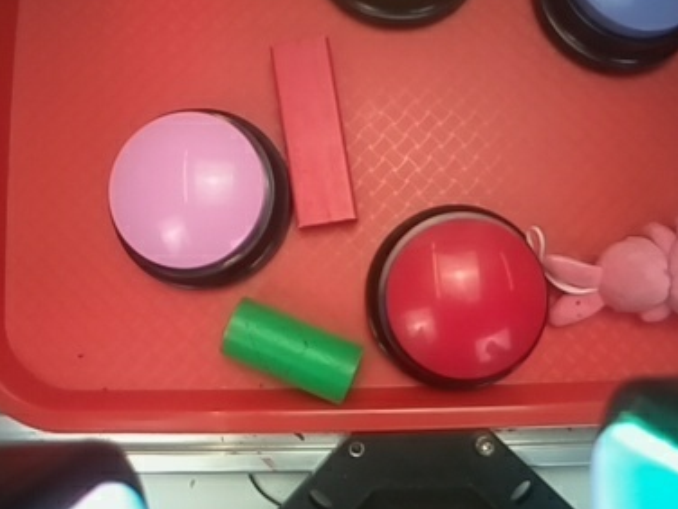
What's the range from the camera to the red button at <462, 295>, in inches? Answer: 10.2 inches
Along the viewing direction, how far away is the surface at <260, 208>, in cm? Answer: 27.5 centimetres
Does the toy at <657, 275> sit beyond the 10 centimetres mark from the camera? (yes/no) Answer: yes
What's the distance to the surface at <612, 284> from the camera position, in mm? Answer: 273 millimetres
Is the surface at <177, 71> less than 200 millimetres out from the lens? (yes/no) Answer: no
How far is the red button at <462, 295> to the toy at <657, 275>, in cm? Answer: 9.5 centimetres
